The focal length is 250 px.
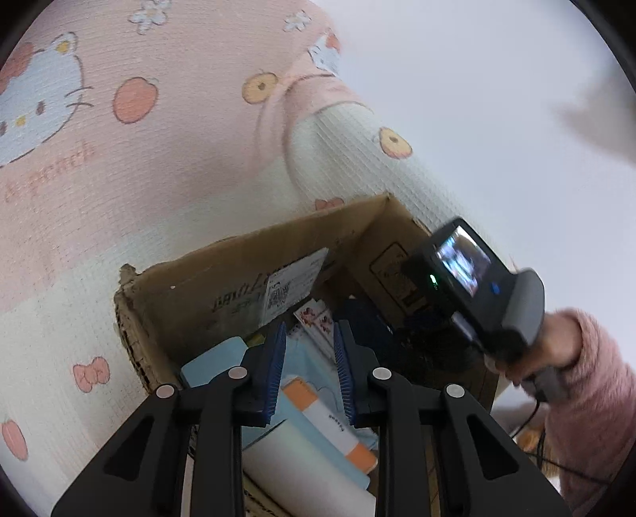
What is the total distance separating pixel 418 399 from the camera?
0.219 feet

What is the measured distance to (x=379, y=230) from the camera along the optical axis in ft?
0.933

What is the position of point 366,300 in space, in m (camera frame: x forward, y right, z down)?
(0.321, 0.070, 0.047)

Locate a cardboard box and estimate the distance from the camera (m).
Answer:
[198, 294], 0.140 m

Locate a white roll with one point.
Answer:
[310, 473]

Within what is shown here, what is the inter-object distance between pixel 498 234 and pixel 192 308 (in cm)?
38.2

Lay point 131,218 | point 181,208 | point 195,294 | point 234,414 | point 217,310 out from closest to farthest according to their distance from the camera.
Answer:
1. point 234,414
2. point 195,294
3. point 217,310
4. point 131,218
5. point 181,208

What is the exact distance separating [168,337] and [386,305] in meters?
0.257

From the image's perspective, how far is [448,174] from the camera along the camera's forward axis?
304 mm

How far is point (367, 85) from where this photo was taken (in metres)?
0.356

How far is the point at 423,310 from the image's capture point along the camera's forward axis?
0.893ft

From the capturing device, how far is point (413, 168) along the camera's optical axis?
0.276 m

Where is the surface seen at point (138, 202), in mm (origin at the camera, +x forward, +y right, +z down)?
(264, -241, -86)

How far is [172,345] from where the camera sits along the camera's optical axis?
5.78 inches

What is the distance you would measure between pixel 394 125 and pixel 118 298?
0.373 m

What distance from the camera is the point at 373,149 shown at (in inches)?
11.16

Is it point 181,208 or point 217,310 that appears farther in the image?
point 181,208

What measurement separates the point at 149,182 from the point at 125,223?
0.216 ft

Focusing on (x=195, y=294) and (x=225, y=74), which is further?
(x=225, y=74)
